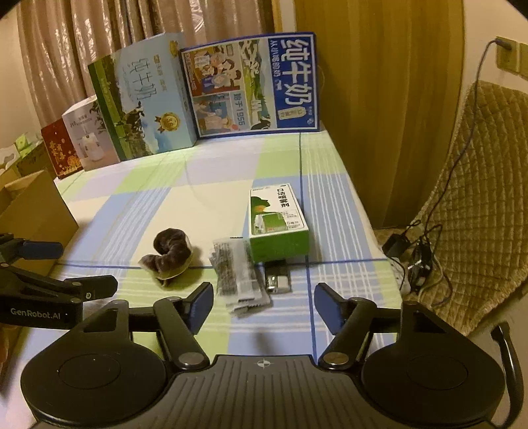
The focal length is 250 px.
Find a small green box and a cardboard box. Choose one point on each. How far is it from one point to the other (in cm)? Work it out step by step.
Small green box: pixel (279, 234), depth ≈ 22.8 cm
Cardboard box: pixel (138, 82), depth ≈ 40.3 cm
Offset across the image ≈ 41.9 cm
Depth offset = 40.3 − 22.8 = 17.5 cm
Distance = √(offset across the image² + depth offset²) = √(41.9² + 17.5²) = 45.4 cm
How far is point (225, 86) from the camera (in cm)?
45.8
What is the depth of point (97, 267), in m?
0.287
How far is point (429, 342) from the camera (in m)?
0.055
